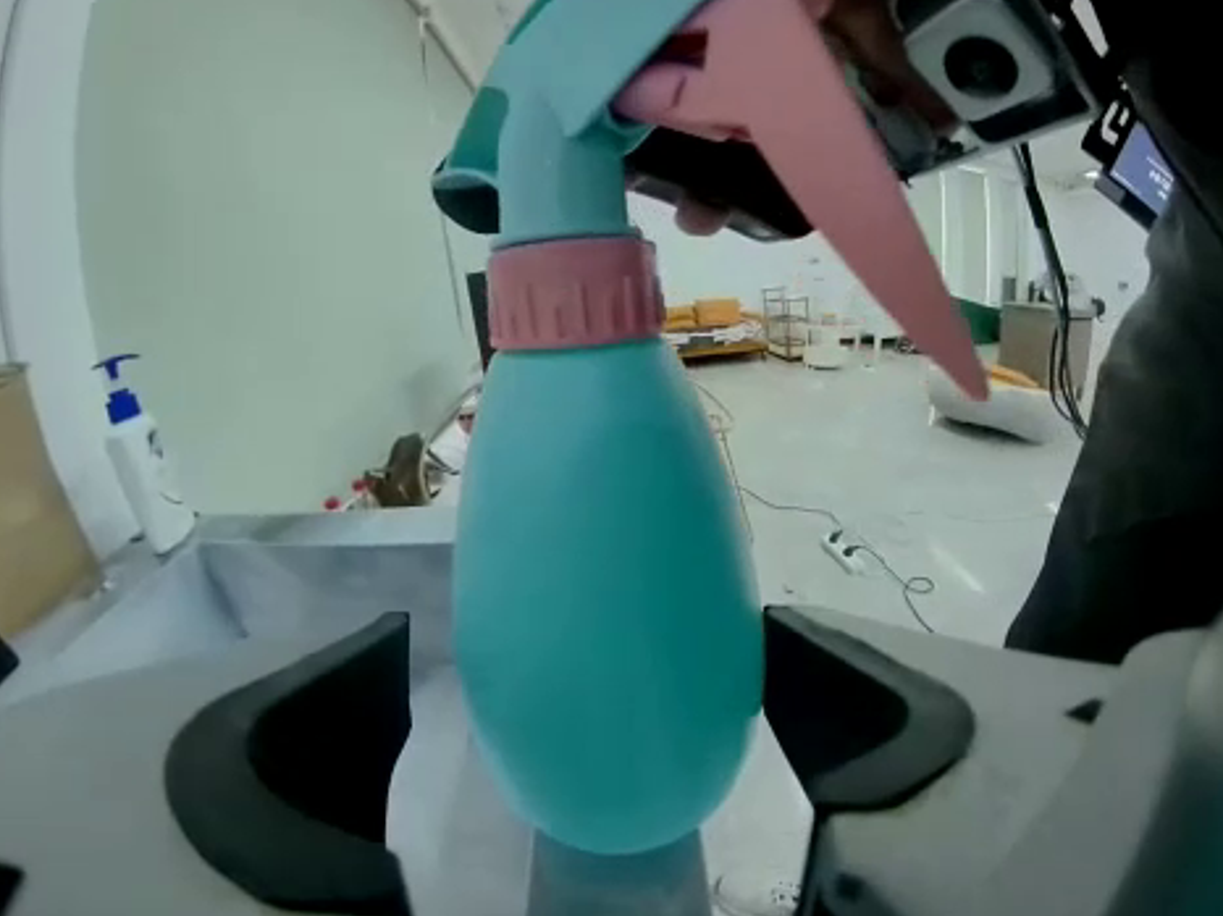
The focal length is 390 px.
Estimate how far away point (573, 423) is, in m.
0.066
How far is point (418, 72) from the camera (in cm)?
150.1
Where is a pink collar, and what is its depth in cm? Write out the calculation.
Location: (570, 297)
Endpoints: (489, 299), (657, 287)
Span in the image = sqrt((657 - 489)**2 + (299 - 287)**2) = 168 px
True span ~ 3.2 cm
Distance = focal length * true span / span in the image = 390 * 3.2 / 168 = 7.4 cm
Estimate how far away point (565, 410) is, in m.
0.067
